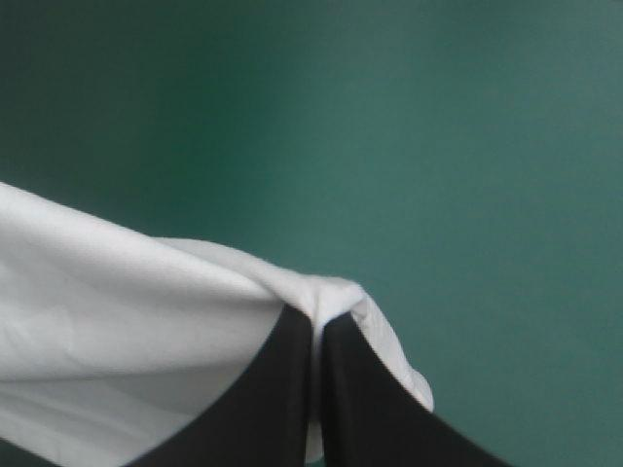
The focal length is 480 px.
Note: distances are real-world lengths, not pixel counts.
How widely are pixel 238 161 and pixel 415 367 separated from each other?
0.799 ft

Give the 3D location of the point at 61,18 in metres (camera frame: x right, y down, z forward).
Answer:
(-0.264, -0.204, 0.516)

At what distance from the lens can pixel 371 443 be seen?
0.064 metres

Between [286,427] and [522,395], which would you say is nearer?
[286,427]

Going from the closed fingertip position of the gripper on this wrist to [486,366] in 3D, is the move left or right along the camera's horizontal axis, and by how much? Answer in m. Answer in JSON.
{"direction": "right", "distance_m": 0.143}

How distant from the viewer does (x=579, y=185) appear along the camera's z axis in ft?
1.455

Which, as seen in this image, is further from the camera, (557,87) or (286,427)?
(557,87)

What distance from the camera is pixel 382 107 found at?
0.474m

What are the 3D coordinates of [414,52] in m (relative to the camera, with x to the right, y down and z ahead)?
(0.105, -0.161, 0.489)

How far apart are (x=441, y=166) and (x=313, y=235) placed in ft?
0.450

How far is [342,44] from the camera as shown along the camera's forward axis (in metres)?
0.495

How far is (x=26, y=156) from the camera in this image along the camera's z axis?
471mm

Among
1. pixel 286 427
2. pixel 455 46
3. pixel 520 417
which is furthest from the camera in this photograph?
pixel 455 46

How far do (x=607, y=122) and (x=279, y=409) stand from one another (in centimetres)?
49.5

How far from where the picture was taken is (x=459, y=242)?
16.98 inches

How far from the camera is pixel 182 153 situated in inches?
18.41

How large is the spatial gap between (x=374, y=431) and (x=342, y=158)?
0.402 metres

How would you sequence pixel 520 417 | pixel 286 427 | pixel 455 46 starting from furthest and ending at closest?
pixel 455 46 > pixel 520 417 > pixel 286 427

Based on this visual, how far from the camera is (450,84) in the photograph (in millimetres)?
478

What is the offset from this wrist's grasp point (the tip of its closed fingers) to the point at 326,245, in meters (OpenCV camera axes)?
(0.013, -0.001, 0.312)

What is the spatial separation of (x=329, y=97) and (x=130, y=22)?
22.8 cm

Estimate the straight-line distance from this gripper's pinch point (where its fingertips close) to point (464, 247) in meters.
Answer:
0.336

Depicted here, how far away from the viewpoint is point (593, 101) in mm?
467

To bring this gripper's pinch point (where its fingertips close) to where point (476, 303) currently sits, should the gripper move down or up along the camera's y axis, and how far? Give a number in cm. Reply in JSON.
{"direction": "down", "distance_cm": 4.7}

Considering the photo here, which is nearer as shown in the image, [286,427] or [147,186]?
[286,427]

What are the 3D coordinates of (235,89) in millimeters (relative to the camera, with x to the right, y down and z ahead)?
(-76, -123, 486)

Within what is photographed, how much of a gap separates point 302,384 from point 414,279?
353mm
